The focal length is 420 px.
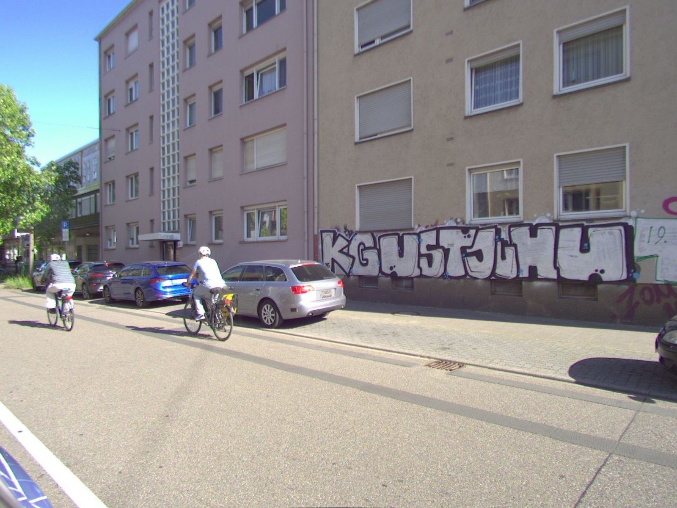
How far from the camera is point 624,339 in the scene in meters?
7.21

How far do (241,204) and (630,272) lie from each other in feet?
43.7

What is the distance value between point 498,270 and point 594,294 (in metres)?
2.07

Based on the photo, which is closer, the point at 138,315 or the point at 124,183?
the point at 138,315

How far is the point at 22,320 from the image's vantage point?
36.8ft

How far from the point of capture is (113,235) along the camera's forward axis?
27.1 m

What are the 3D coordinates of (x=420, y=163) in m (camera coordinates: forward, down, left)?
(11.75, -2.46, -2.29)

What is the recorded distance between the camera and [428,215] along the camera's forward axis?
11.6 m

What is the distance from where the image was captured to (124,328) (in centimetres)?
982

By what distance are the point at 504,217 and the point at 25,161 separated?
27.5m

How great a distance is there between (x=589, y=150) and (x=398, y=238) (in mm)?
5151

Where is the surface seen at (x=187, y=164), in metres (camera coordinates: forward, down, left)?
(20.57, -4.26, 7.35)

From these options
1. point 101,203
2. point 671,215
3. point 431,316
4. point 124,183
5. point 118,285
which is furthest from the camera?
point 101,203

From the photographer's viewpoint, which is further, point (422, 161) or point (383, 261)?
point (383, 261)

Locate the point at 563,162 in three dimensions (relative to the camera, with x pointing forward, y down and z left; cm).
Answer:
(945, -199, -504)

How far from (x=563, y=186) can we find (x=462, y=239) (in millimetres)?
2606

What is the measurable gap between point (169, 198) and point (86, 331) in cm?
1440

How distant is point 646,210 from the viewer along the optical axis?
838 cm

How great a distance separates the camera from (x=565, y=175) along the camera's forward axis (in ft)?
30.9

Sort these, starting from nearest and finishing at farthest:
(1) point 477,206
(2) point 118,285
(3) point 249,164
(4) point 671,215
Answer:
(4) point 671,215 → (1) point 477,206 → (2) point 118,285 → (3) point 249,164

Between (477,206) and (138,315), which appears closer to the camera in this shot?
(477,206)

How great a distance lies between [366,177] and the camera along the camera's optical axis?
13.0 meters

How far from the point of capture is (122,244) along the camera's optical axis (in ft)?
83.1
